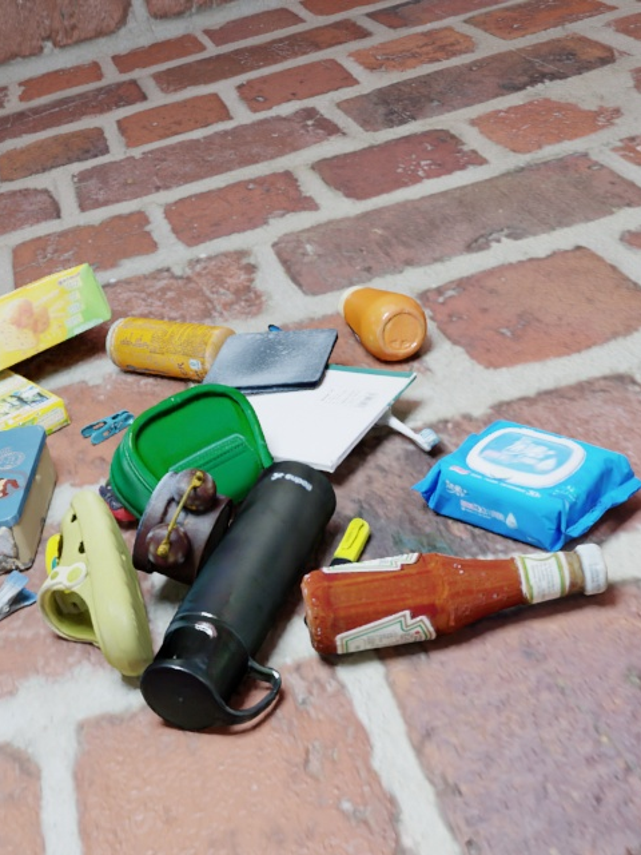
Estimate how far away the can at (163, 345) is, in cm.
130.1
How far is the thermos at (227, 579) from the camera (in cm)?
90.8
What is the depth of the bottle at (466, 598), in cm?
85.2
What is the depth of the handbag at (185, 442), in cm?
104.0
